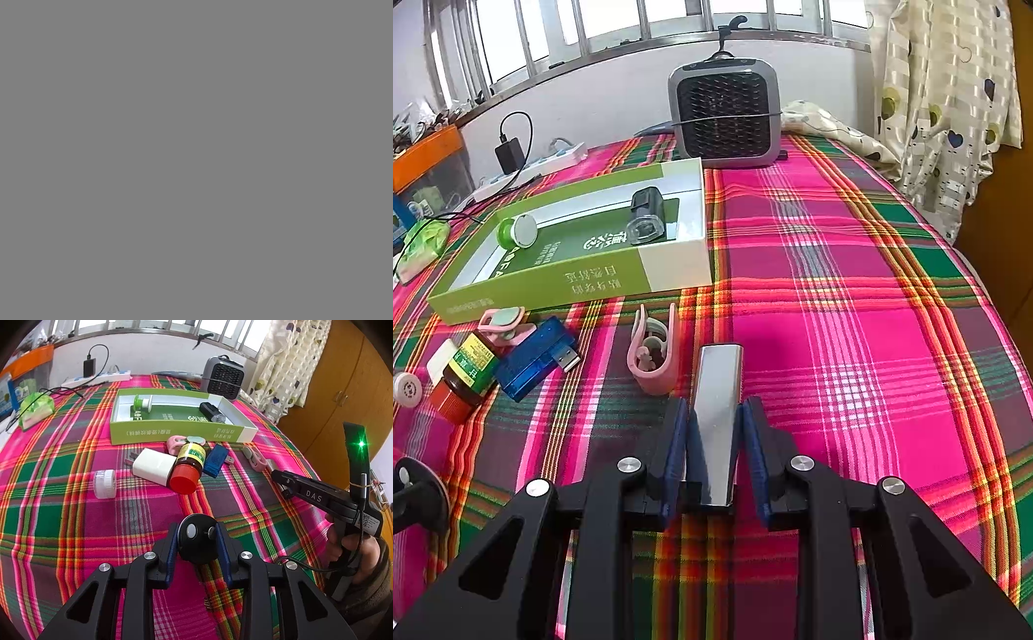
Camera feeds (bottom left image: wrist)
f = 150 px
From the lens, the small white round jar seen at (106, 483) is about eleven centimetres away.
The blue USB stick seen at (216, 460) has a depth from the camera of nineteen centimetres.
From the viewpoint of this photo, the red-capped brown bottle seen at (187, 468) is fourteen centimetres away.
Along the camera's viewing axis, the round black disc seen at (196, 543) is eleven centimetres out.
From the round black disc seen at (196, 543) to the green spool seen at (141, 402) it is twenty-four centimetres.
Comparing the green spool seen at (141, 402) with the white charger seen at (153, 466), the object at greater depth is the green spool.
Of the spot at pixel (306, 420) and the spot at pixel (173, 608), the more remote from the camera is the spot at pixel (306, 420).
